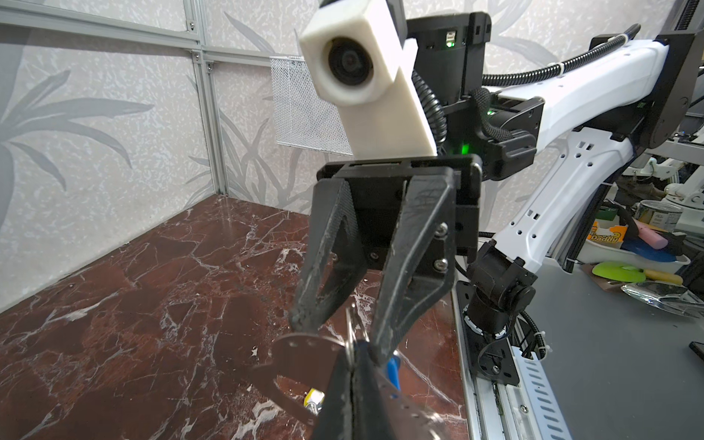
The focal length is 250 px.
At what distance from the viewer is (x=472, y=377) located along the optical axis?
0.385 m

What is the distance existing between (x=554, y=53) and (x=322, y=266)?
2.242 ft

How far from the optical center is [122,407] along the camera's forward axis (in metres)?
0.310

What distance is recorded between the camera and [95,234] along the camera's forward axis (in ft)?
1.748

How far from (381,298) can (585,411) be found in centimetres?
46.6

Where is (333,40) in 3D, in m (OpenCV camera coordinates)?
(-0.008, -0.070, 0.106)

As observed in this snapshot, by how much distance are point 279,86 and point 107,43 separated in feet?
1.075

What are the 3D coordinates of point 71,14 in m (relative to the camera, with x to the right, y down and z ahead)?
(-0.464, -0.318, 0.420)

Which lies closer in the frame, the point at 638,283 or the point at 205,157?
the point at 638,283

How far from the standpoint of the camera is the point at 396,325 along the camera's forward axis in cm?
11.0

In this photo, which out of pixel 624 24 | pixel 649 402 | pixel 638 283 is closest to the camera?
pixel 649 402

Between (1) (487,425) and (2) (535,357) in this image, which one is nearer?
(1) (487,425)

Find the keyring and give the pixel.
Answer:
[303,353]

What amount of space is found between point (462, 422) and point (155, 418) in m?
0.380

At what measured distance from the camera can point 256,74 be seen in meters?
0.683

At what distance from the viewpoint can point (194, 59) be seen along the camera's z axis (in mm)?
670

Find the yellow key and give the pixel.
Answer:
(312, 398)

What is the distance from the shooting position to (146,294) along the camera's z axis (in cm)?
45.1

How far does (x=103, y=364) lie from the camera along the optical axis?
349 mm
